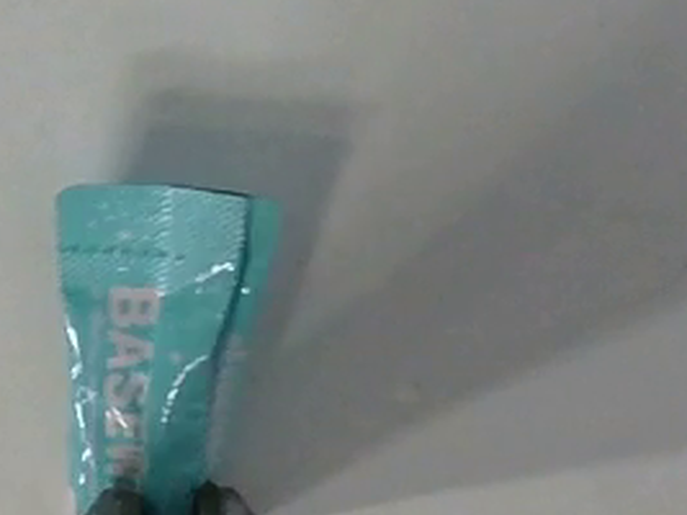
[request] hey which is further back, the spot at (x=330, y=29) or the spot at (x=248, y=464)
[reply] The spot at (x=248, y=464)
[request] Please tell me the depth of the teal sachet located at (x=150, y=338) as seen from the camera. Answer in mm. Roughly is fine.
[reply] 124 millimetres
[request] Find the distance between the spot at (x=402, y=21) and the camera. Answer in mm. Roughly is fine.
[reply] 123 millimetres
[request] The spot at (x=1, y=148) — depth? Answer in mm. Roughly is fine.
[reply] 125 millimetres
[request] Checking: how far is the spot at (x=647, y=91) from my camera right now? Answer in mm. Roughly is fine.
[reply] 127 millimetres
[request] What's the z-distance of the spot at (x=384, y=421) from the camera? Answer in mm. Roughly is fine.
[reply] 142 millimetres
